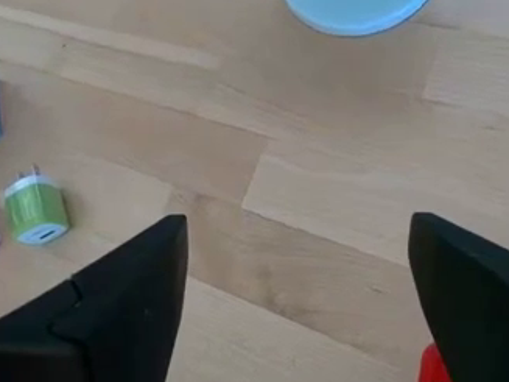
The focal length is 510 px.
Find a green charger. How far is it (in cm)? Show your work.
Location: (33, 197)
Endpoints: (23, 174), (46, 242)
Apparent size = sqrt((46 - 23)**2 + (242 - 174)**2) = 72 px
Physical size ~ 4.6 cm
Depth = focal length * physical size / apparent size = 510 * 4.6 / 72 = 32.6 cm
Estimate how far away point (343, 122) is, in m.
0.30
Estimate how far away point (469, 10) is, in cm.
29.9
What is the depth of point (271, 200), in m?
0.30
